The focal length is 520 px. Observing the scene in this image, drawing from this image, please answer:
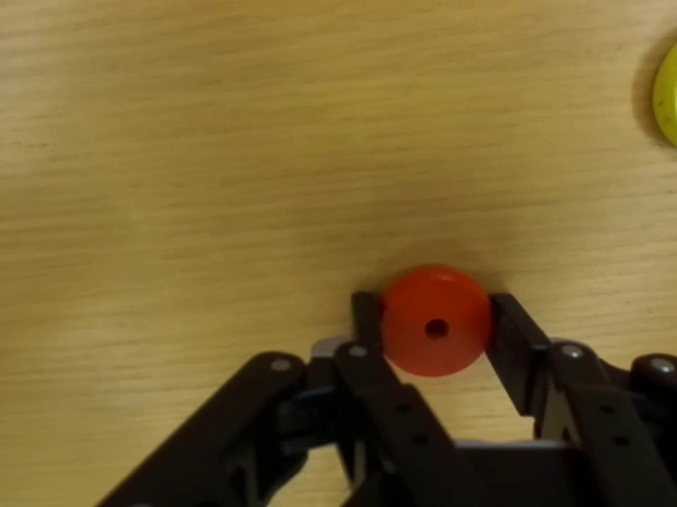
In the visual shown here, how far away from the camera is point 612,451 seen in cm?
8.5

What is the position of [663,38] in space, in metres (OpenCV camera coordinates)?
(0.088, -0.059, 0.141)

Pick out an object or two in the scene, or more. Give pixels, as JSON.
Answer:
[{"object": "orange ring", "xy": [430, 303]}]

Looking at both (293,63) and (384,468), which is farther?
(293,63)

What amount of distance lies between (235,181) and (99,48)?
51mm

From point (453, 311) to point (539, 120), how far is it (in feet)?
0.201

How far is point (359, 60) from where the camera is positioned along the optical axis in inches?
5.65

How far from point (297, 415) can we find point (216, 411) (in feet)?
0.066

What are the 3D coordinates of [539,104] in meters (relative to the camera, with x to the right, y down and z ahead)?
(0.057, -0.043, 0.147)

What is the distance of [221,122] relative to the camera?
0.150 m

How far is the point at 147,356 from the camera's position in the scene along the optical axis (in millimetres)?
178

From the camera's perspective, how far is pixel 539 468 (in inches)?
3.54

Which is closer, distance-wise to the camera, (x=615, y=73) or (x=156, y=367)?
(x=615, y=73)

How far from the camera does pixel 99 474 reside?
0.196m

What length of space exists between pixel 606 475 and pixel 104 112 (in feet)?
0.487

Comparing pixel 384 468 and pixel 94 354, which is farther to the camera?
pixel 94 354

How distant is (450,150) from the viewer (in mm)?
152

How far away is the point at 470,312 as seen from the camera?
15.8cm
